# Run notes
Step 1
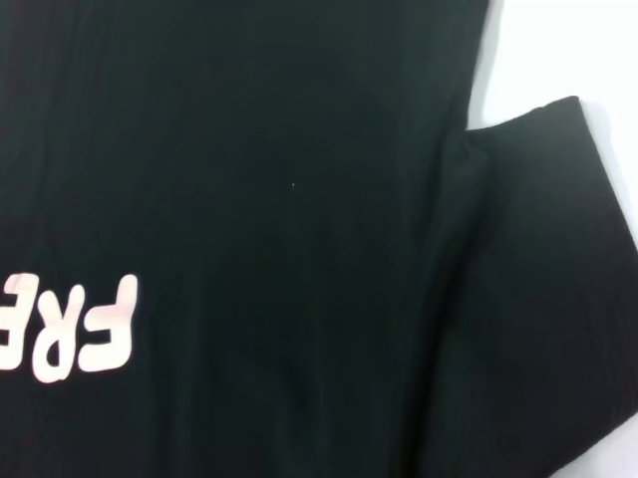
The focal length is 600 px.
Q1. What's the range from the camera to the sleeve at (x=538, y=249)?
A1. 217 millimetres

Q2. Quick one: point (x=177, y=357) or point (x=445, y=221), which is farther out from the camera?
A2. point (x=177, y=357)

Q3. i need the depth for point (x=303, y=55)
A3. 303 millimetres

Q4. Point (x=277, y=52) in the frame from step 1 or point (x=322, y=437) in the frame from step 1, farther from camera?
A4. point (x=277, y=52) in the frame from step 1

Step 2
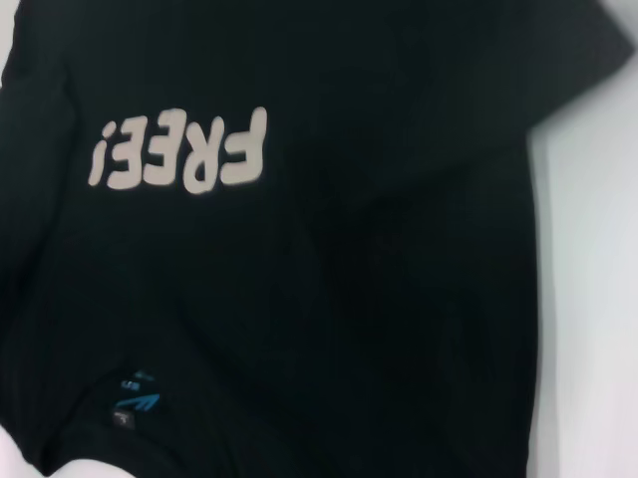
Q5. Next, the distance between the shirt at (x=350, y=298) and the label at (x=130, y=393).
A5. 177 millimetres

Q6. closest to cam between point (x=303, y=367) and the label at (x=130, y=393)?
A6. point (x=303, y=367)

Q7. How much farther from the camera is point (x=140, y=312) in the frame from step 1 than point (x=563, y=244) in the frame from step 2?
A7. 47 millimetres

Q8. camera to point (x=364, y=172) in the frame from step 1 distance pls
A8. 264 millimetres

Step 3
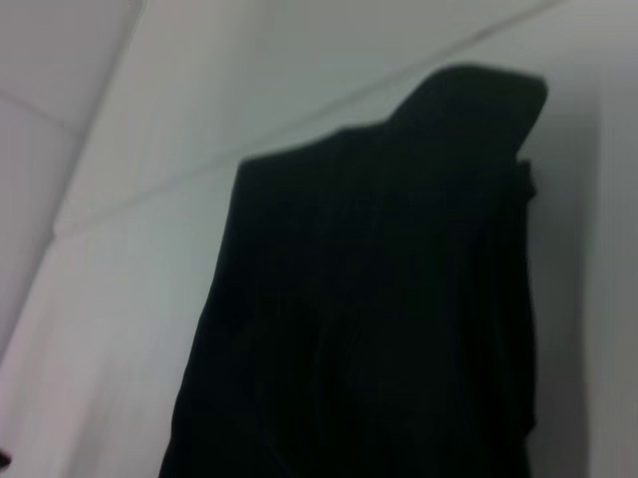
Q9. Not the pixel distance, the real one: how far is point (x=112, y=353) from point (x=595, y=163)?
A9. 469 millimetres

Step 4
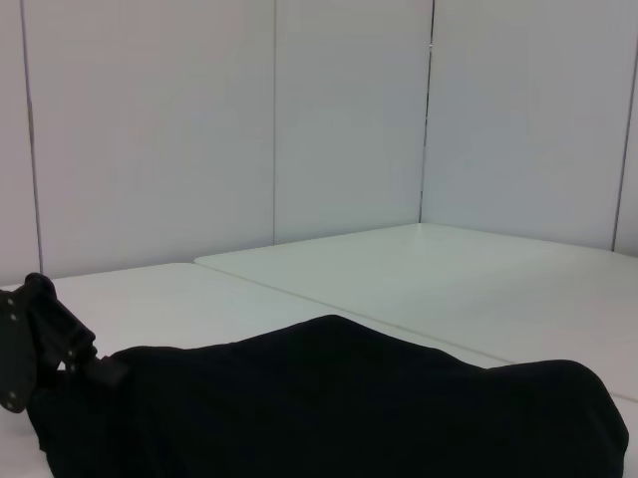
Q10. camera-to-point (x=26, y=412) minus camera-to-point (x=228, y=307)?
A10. -266 millimetres

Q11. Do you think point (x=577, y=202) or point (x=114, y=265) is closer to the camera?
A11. point (x=114, y=265)

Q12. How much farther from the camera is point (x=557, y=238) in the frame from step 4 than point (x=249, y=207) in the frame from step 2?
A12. 774 millimetres

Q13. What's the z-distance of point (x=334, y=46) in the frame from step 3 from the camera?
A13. 526 millimetres

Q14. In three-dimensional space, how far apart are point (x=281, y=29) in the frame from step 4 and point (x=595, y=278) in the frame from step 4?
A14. 622 millimetres

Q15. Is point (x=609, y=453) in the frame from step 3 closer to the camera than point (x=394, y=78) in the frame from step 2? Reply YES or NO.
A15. YES

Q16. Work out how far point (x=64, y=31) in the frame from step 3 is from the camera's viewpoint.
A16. 992 millimetres

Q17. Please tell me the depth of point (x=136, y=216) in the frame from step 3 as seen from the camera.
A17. 688 millimetres

